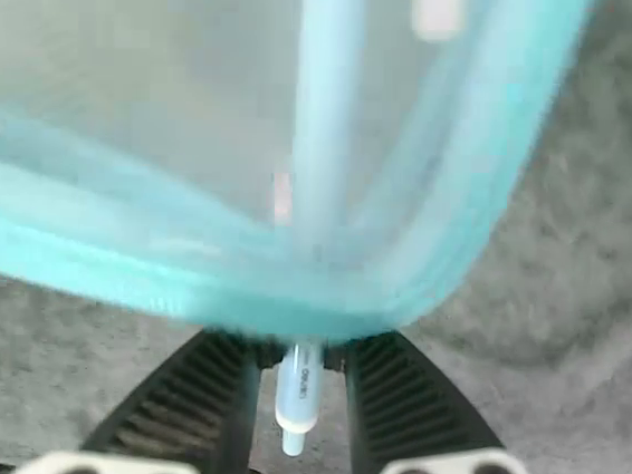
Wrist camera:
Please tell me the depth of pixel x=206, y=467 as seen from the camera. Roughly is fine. about 0.08 metres
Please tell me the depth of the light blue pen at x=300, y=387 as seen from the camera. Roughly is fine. about 0.13 metres
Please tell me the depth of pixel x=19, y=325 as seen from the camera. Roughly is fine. about 0.21 metres
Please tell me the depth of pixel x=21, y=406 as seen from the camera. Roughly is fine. about 0.24 metres
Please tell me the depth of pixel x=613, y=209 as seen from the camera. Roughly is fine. about 0.17 metres
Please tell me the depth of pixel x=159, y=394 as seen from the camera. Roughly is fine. about 0.09 metres
